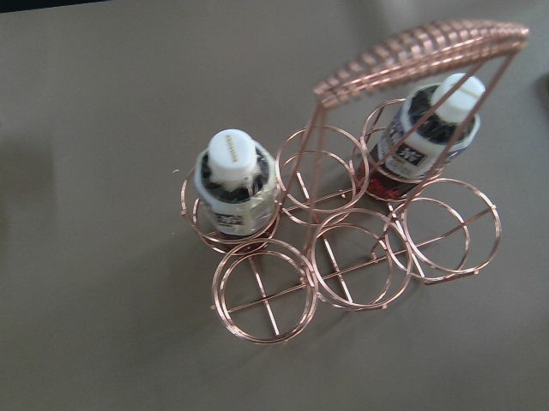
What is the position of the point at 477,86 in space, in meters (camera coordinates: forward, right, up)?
(0.274, 0.139, 0.083)

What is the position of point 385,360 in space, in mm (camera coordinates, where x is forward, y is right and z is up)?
(423, 117, -163)

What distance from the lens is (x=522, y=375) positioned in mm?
422

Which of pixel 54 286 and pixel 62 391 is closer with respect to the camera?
pixel 62 391

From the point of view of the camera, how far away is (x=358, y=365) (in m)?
0.420

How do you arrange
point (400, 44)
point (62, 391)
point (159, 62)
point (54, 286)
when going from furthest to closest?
point (159, 62) → point (54, 286) → point (62, 391) → point (400, 44)

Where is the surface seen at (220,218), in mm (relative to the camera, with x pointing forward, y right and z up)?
(309, -42, -8)

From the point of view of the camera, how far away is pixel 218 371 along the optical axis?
1.360 feet

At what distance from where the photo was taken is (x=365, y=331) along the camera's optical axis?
431 millimetres

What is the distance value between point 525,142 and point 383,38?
230mm

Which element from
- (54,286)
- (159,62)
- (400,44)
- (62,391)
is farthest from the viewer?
(159,62)

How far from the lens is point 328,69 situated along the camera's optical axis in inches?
20.72

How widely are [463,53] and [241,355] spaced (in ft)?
1.162

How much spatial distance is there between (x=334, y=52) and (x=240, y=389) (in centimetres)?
43.0

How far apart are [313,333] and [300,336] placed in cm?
1.4

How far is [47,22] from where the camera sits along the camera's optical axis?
535 mm

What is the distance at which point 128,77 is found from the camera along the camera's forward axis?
51.4cm

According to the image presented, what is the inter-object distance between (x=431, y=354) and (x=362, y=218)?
0.164 meters

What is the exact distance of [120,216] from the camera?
460 mm

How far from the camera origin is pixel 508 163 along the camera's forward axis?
494 millimetres

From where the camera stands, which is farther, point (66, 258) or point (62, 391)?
point (66, 258)

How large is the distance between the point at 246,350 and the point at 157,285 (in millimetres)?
120

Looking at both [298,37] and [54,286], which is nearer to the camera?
[54,286]
